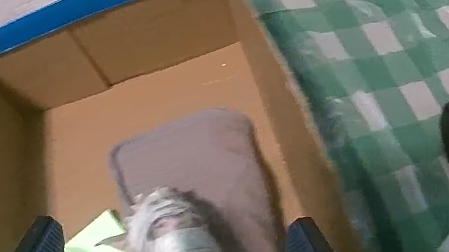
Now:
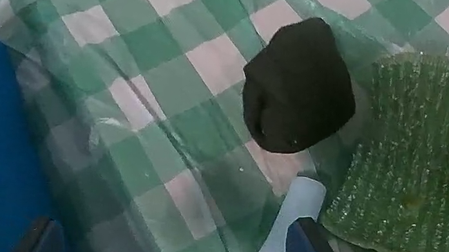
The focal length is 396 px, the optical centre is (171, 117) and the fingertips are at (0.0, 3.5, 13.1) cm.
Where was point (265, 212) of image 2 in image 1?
out of view
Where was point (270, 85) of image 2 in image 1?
out of view
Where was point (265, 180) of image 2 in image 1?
out of view
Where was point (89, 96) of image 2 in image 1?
[335, 98]
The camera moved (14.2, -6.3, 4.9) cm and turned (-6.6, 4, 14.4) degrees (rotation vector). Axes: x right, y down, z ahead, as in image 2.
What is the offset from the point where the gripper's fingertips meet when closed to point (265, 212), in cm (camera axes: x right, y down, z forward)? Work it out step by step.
In image 1: out of view, so can't triangulate
Depth by eye ≈ 19.3 cm
Right of the camera ≈ 4.8 cm
Down from the camera ≈ 4.8 cm
Offset = (right, down, depth) − fingertips = (4.8, 4.8, 19.3) − (0.0, 3.5, 13.1) = (4.8, 1.3, 6.2) cm
Would closing now pinch that exact spot? no
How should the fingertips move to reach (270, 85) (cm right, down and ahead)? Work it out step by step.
In image 1: out of view, so can't triangulate
Depth by eye ≈ 18.5 cm
Right of the camera = (x − centre x) × depth ÷ focal length = (270 − 171) × 18.5 ÷ 396 = 4.6 cm
Down from the camera = (y − centre y) × depth ÷ focal length = (85 − 117) × 18.5 ÷ 396 = -1.5 cm
Offset = (right, down, depth) − fingertips = (4.6, -1.5, 18.5) − (0.0, 3.5, 13.1) = (4.6, -5.0, 5.4) cm
Would closing now pinch that exact spot? no
